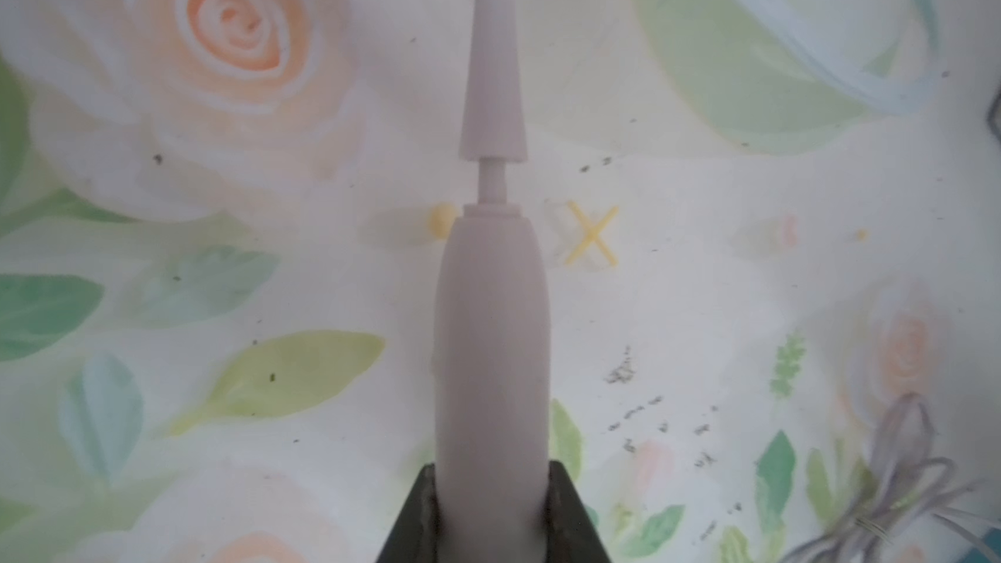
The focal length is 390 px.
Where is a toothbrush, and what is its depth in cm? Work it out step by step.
Position in the image: (512, 434)
Endpoints: (439, 277), (545, 277)
Size in the image = 545 - 439 = 106 px
Physical size ≈ 2.2 cm
Depth = focal length × physical size / size in the image = 390 × 2.2 / 106 = 8.1 cm
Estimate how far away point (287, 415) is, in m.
0.133
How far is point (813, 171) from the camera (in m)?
0.210
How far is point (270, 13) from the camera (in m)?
0.124
